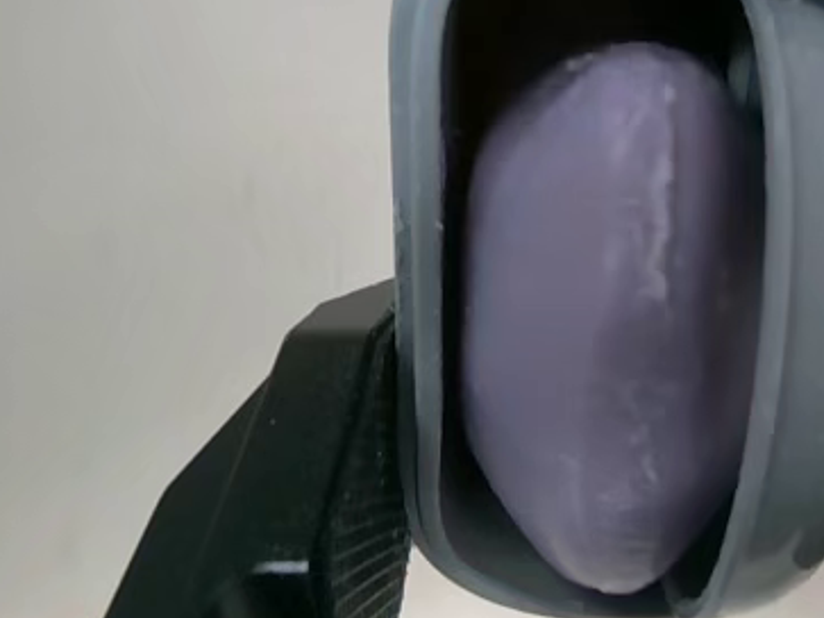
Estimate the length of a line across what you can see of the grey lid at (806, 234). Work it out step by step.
Real span ≈ 4.4 cm
Opposite edges: (781, 588), (823, 3)
Apparent span = sqrt((823 - 781)^2 + (588 - 3)^2) = 587 px
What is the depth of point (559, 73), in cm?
6.3
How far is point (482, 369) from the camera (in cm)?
6.6
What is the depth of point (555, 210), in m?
0.06
